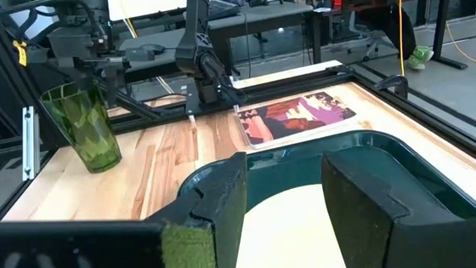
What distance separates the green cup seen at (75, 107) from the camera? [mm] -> About 449 millimetres.
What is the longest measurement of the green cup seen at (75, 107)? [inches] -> Somewhere around 6.5 inches.
